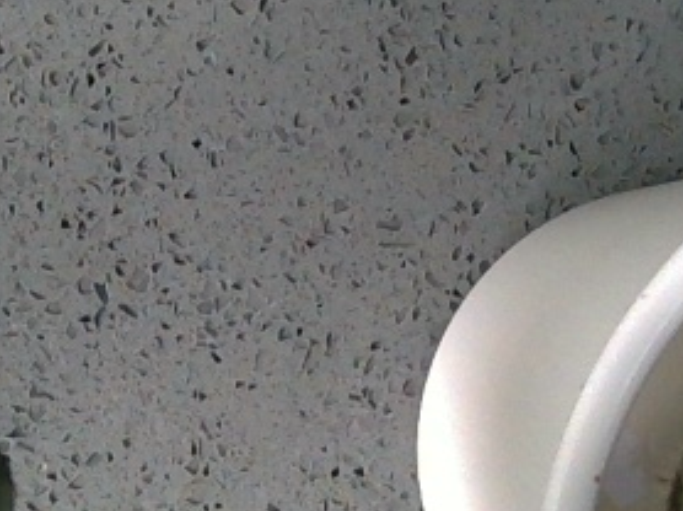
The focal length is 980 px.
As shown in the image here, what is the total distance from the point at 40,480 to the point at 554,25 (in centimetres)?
11.7

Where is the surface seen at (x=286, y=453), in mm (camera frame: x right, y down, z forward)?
(-10, 34, 167)

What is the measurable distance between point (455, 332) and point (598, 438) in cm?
7.5

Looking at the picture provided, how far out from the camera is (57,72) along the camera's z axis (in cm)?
16.3

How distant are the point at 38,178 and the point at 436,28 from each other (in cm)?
7.2

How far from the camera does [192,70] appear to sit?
165mm

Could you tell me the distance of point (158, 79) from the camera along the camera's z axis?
16.5 centimetres

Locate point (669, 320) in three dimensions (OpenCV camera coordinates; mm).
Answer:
(27, 5, 84)

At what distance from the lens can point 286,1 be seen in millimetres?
167

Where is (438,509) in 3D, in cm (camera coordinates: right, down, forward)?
(1.4, 3.8, 14.7)

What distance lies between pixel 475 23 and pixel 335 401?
69mm

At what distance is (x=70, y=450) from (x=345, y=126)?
0.072 metres

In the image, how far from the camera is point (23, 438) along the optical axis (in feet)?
0.530

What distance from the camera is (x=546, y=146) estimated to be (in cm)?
17.3

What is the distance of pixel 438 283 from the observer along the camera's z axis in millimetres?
170

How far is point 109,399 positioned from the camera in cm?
16.3

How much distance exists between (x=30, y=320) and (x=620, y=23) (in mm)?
113

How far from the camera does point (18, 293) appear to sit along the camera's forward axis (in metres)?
0.161
